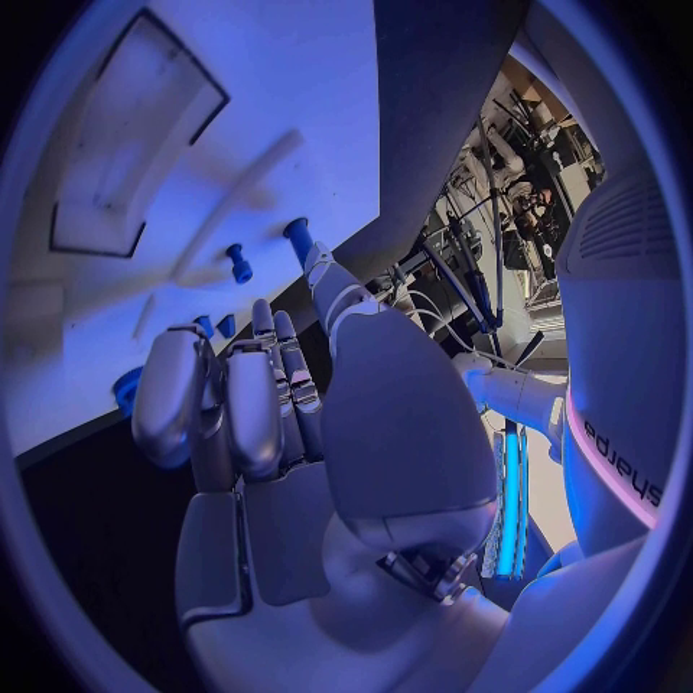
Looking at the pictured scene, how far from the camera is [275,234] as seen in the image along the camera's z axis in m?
0.134

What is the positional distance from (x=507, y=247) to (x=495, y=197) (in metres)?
2.482

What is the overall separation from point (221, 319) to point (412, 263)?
1183 mm

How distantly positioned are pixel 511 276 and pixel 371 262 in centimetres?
343.4

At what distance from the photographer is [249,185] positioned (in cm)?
8.4

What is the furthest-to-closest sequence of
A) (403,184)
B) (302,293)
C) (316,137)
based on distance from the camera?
(302,293) → (403,184) → (316,137)

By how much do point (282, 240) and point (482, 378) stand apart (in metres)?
0.477

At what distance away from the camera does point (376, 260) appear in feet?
1.344

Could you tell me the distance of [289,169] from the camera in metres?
0.092

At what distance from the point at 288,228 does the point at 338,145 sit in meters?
0.061

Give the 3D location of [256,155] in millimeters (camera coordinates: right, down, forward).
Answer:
(-42, -76, 74)

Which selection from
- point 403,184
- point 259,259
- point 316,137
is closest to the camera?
point 316,137

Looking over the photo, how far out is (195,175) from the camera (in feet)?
0.199

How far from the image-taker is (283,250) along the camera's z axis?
16.3 centimetres

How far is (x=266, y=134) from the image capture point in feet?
0.221

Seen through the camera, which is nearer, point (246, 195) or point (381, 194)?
point (246, 195)

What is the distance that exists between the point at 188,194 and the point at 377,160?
0.137 meters

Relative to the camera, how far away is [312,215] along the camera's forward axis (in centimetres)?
14.5

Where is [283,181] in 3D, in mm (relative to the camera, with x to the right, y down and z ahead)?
(-34, -78, 96)

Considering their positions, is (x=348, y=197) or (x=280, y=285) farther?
(x=280, y=285)

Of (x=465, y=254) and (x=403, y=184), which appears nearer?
(x=403, y=184)

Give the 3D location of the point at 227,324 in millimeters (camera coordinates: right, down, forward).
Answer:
(-125, -19, 192)

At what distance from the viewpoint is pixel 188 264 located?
99mm
